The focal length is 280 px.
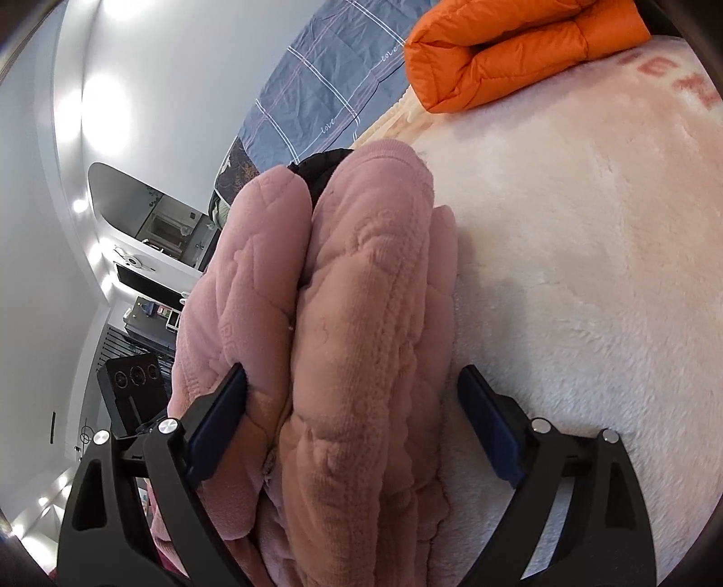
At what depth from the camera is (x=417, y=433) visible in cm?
9.0

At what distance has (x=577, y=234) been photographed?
80 mm

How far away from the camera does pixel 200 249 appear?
308.8 centimetres

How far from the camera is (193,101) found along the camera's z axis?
0.993 metres

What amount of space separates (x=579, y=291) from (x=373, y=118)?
85.0 centimetres

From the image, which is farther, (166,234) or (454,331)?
(166,234)

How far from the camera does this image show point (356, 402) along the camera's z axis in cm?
6.5

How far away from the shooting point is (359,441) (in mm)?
63

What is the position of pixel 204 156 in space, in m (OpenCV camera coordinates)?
(-0.881, -0.784, 1.284)

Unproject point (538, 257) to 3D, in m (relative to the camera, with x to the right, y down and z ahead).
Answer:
(0.072, -0.014, 0.093)

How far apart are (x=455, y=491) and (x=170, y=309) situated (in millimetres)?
4387

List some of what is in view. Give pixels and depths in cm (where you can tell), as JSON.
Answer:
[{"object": "pink garment", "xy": [353, 343], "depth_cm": 6.7}, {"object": "folded orange puffer jacket", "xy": [520, 50]}]

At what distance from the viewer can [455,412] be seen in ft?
0.320

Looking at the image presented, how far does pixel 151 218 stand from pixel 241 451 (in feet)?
12.955

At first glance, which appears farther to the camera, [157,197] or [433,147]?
[157,197]

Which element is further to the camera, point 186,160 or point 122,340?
point 122,340

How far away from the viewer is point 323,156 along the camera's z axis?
47.9cm

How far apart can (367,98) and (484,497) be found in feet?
3.145
